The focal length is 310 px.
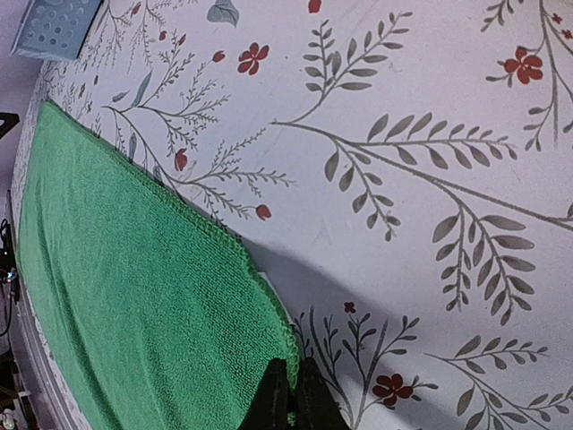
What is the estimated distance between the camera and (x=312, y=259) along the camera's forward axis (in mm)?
105

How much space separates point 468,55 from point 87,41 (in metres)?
0.375

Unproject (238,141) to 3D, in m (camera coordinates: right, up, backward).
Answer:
(-0.021, 0.030, -0.125)

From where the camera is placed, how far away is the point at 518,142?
0.070 m

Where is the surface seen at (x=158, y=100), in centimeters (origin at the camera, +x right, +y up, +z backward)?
(-7.6, 6.6, -16.0)

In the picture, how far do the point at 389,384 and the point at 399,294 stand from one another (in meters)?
0.032

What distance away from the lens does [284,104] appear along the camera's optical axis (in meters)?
0.113

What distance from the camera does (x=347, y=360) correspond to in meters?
0.096

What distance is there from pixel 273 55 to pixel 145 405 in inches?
8.50

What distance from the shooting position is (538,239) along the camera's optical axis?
0.066 meters

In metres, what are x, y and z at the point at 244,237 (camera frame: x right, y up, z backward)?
(-0.017, -0.010, -0.121)

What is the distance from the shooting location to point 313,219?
10.5cm

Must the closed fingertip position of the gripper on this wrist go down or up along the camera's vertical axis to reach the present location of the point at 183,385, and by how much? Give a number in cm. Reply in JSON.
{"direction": "down", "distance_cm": 3.8}

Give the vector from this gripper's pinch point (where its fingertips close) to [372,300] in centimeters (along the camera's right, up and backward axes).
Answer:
(2.6, 2.4, 0.1)

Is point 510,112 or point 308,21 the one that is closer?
point 510,112

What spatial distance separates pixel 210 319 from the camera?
0.416 feet

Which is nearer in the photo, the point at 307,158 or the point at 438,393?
the point at 438,393

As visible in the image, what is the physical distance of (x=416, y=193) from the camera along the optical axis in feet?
0.284

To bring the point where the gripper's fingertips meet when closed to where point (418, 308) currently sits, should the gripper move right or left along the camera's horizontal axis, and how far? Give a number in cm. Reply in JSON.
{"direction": "right", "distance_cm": 3.9}

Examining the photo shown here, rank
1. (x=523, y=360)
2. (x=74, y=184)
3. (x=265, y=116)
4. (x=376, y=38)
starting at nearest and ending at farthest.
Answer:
1. (x=523, y=360)
2. (x=376, y=38)
3. (x=265, y=116)
4. (x=74, y=184)

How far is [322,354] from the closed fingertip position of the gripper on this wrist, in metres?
0.013

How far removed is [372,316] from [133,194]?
14.4 cm

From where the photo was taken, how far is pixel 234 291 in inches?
4.72

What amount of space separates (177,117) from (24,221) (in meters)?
0.442

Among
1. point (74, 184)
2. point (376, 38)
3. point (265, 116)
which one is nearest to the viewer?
point (376, 38)

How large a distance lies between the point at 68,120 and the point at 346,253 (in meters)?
0.319

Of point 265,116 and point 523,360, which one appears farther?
point 265,116
